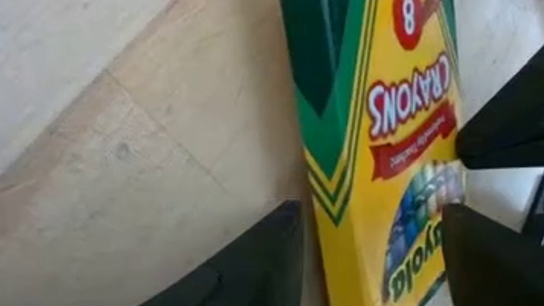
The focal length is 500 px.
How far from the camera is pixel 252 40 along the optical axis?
10.4 centimetres

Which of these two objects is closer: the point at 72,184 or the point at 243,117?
the point at 72,184

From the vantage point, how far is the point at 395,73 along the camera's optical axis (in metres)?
0.120

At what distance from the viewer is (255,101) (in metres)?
0.106

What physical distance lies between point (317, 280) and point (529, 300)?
6.8 cm

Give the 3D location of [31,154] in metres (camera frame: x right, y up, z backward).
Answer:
(-0.036, 0.000, -0.078)

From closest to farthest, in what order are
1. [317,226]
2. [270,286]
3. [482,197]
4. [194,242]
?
[270,286] → [194,242] → [317,226] → [482,197]

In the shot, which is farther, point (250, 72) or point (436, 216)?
point (436, 216)

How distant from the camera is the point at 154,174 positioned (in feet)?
0.302

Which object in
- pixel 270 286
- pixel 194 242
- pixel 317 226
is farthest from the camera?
pixel 317 226

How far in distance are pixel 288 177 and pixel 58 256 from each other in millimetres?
51

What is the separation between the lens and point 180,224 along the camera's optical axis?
0.319ft

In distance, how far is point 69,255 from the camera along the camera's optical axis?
84mm

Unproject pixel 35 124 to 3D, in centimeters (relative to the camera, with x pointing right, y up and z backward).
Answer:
(-3.5, 0.4, -7.8)

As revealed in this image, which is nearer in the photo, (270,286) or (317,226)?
(270,286)

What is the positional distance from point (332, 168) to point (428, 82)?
0.044 metres

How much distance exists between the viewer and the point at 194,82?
0.096 m

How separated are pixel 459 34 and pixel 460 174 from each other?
5.1 centimetres

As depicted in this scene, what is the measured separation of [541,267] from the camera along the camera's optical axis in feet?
0.230

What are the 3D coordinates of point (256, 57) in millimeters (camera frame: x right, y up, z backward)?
(-3, 20, -105)

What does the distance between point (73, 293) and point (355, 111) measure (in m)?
0.065

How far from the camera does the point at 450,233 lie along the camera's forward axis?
0.099m

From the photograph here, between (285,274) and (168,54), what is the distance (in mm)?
45
